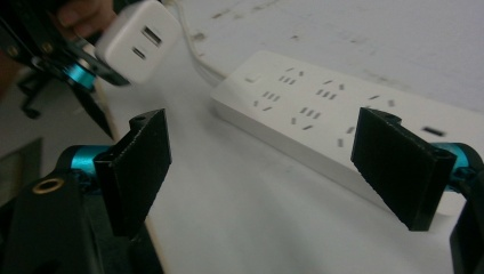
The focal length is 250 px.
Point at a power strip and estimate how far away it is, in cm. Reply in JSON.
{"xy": [291, 101], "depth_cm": 22.3}
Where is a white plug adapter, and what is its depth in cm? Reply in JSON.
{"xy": [143, 32], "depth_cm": 14.2}
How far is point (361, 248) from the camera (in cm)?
16.5
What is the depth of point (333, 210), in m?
0.184
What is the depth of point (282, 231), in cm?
18.4
